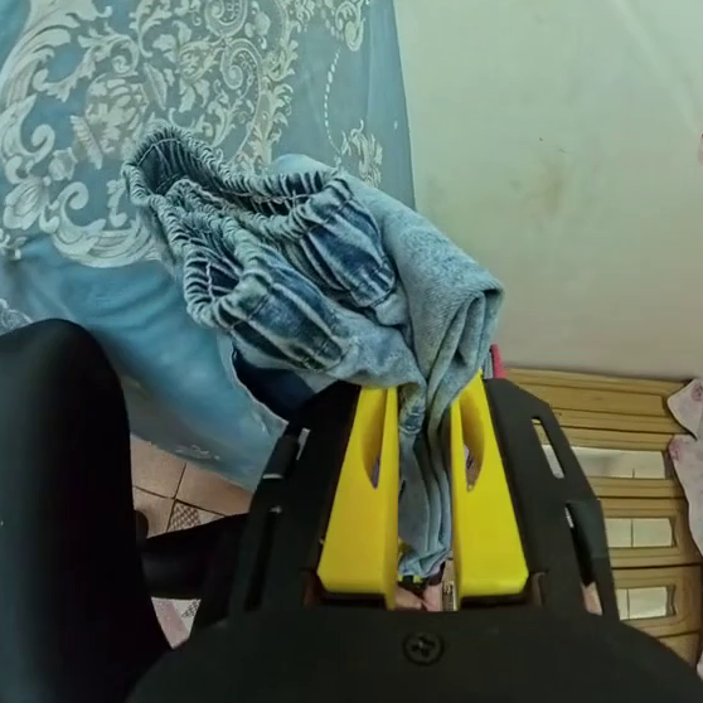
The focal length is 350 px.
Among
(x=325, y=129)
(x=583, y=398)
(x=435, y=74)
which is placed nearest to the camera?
(x=325, y=129)

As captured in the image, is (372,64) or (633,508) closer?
(372,64)

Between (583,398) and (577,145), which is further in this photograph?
(583,398)

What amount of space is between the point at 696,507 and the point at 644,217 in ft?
6.596

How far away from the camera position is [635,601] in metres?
1.357

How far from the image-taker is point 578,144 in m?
1.144

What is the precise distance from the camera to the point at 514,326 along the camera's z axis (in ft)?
7.269

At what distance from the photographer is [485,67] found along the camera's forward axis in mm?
1045

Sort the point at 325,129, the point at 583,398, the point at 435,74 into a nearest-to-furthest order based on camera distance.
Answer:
the point at 325,129, the point at 435,74, the point at 583,398

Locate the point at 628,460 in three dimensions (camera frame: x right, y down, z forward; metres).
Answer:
(1.939, 0.762, 1.906)

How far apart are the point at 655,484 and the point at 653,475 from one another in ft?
0.230

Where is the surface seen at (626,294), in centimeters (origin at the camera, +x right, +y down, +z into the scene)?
(160.1, -38.1, 165.5)

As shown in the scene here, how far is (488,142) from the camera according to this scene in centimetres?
130.3

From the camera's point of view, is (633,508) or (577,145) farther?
(633,508)

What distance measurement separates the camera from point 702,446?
170.6cm

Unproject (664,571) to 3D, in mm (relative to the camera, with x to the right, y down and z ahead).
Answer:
(1977, 1437, 1384)

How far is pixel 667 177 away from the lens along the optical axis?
1048mm

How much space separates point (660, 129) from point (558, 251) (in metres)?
0.835

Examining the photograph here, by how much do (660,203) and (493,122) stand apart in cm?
89.5

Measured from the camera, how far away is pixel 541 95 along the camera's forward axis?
41.28 inches

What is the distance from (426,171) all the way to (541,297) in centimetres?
104.5

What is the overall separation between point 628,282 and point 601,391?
3.396 ft

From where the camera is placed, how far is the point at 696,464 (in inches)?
65.11
